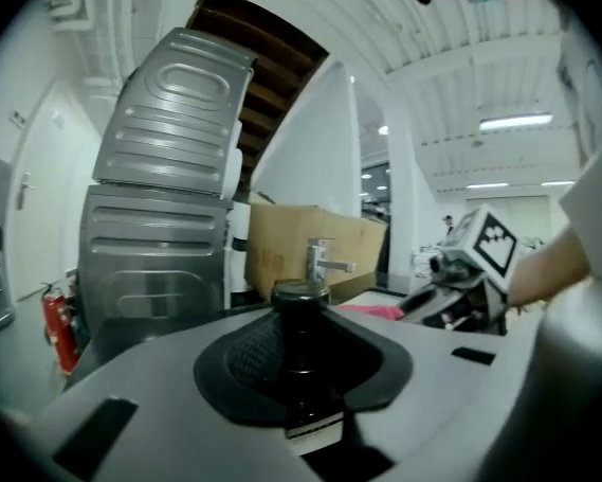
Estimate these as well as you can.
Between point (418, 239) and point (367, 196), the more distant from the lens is point (367, 196).
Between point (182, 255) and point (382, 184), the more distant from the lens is point (382, 184).
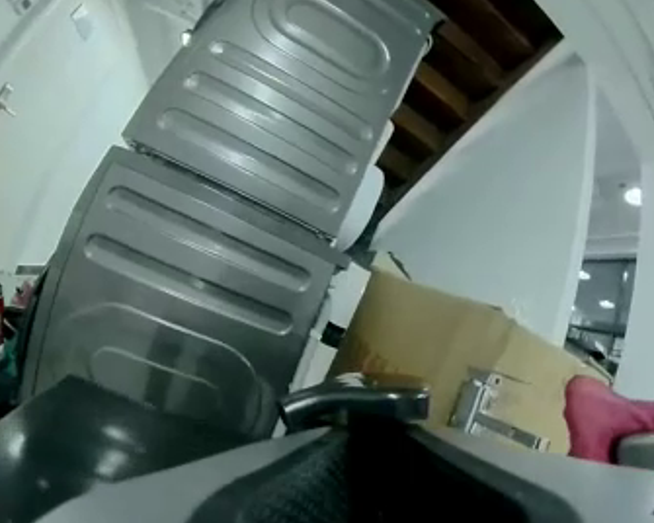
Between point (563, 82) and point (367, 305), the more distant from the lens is point (563, 82).
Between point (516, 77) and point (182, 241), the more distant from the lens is point (516, 77).
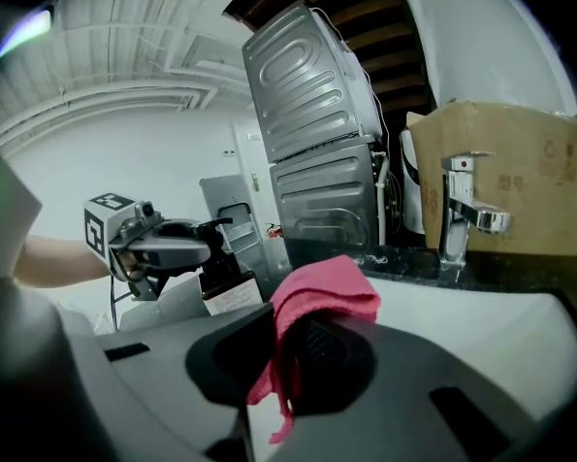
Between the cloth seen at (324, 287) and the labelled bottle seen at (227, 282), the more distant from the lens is the labelled bottle.
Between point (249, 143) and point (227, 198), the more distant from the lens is point (249, 143).
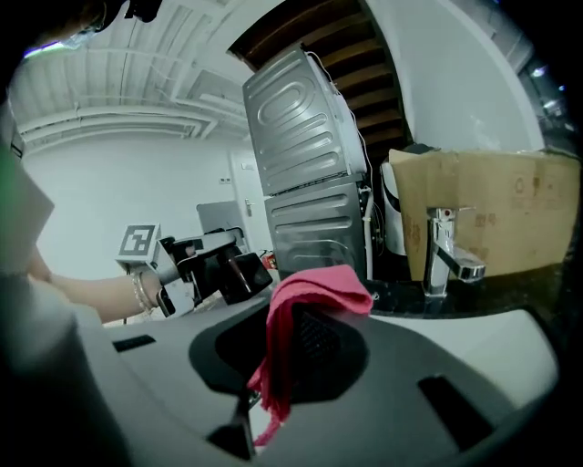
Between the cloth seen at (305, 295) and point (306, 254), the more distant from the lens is point (306, 254).
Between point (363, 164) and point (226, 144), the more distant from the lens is point (226, 144).
